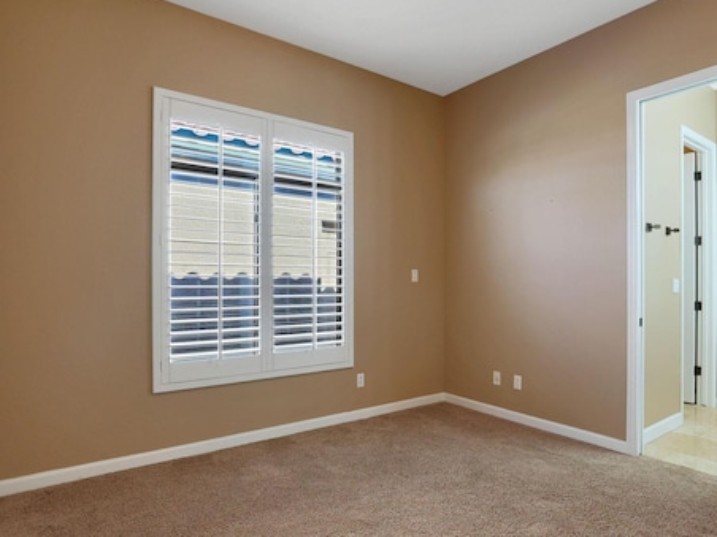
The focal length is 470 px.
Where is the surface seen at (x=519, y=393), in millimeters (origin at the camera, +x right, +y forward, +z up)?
(1385, 3944, -1080)

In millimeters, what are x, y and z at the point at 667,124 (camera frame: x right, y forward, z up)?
(2546, 3877, 1182)

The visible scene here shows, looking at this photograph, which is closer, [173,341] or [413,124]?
[173,341]

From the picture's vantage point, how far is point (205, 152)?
131 inches

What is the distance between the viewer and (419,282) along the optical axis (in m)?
4.57

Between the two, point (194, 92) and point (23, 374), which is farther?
point (194, 92)

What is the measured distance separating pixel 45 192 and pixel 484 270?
3399 millimetres

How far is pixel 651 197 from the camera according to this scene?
12.0 feet

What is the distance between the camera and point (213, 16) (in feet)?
11.2

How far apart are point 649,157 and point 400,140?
2.07m

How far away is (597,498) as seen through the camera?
100 inches

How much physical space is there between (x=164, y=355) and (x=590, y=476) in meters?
2.85

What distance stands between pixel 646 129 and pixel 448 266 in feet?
6.61

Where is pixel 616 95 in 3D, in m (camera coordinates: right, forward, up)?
(1.84, 3.37, 1.23)

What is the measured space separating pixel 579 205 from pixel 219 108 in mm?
2757

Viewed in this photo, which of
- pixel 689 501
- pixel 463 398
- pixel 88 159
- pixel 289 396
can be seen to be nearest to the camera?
pixel 689 501

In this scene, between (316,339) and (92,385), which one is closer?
(92,385)

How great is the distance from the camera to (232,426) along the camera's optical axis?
133 inches

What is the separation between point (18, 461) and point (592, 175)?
4.19 meters

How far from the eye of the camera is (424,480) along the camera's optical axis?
110 inches

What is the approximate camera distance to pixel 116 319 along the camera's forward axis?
2985mm

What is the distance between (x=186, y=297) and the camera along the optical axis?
3.18 m

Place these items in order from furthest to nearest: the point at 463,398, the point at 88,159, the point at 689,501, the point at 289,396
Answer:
the point at 463,398 > the point at 289,396 > the point at 88,159 > the point at 689,501
